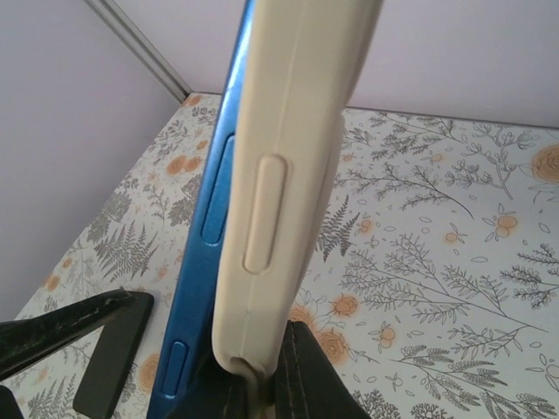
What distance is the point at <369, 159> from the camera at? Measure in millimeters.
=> Roughly 416 mm
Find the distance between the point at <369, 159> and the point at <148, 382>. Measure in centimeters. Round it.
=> Roughly 34 cm
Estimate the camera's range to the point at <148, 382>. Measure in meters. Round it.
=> Roughly 0.40 m
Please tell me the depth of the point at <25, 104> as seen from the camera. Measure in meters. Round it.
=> Roughly 0.58 m
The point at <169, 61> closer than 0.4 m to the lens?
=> No
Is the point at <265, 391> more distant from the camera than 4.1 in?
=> No
